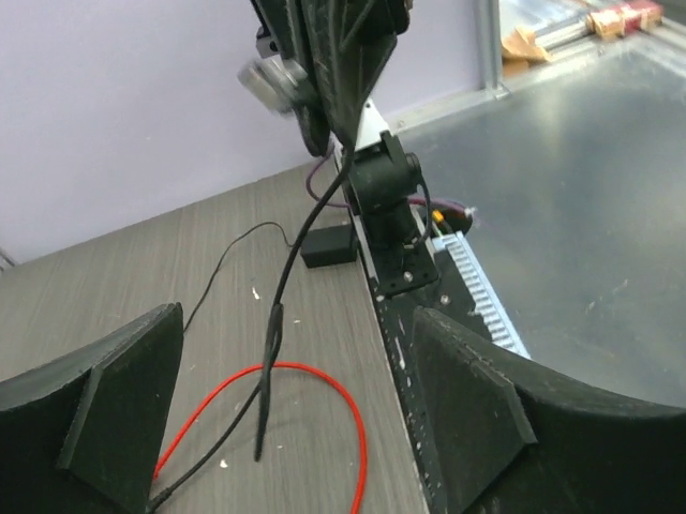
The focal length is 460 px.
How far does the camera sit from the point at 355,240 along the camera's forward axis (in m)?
0.633

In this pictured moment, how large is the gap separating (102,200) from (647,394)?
869 millimetres

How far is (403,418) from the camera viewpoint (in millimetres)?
457

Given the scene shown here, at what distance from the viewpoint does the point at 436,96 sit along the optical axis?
833 mm

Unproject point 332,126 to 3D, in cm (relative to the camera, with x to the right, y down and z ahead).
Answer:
(-0.4, -4.9, 17.4)

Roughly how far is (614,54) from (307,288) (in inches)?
25.55

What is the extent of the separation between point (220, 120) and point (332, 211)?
0.875ft

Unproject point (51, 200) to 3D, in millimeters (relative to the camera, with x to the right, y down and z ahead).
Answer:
(-552, -107, 830)

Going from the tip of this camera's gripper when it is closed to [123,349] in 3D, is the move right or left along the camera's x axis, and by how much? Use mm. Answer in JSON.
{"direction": "left", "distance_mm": 33}

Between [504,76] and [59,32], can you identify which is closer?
[59,32]

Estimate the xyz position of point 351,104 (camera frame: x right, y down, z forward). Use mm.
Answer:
(3, -60, 182)

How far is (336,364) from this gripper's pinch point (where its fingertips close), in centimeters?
38.3

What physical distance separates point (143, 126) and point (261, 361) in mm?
482

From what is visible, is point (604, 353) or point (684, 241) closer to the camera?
point (604, 353)

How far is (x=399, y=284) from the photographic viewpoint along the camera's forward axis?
1.847ft

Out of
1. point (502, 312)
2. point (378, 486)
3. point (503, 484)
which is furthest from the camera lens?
point (502, 312)

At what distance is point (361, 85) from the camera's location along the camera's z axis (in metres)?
0.198

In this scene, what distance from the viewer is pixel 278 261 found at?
2.192ft

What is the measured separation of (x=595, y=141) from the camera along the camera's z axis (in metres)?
0.660

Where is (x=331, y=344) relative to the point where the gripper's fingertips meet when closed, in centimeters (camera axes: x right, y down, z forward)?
(0.1, 8.3, 39.0)

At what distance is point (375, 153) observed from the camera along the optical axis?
1.710ft

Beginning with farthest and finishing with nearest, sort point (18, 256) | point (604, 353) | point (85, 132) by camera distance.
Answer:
point (18, 256) > point (85, 132) > point (604, 353)

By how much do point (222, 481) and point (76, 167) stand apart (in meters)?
0.632

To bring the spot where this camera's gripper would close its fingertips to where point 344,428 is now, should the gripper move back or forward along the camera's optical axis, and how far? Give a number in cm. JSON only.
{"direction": "forward", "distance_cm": 31.3}

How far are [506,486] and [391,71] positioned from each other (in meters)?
0.793

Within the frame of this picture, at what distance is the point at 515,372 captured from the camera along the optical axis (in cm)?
9.2

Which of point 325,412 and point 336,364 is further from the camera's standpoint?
point 336,364
